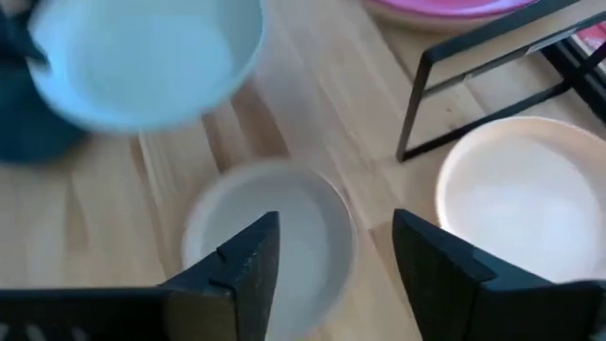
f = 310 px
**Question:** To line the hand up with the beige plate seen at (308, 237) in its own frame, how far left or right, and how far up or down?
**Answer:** left 1.1 centimeters, then down 13.0 centimeters

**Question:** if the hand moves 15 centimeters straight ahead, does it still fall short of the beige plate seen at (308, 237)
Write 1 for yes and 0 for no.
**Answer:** 1

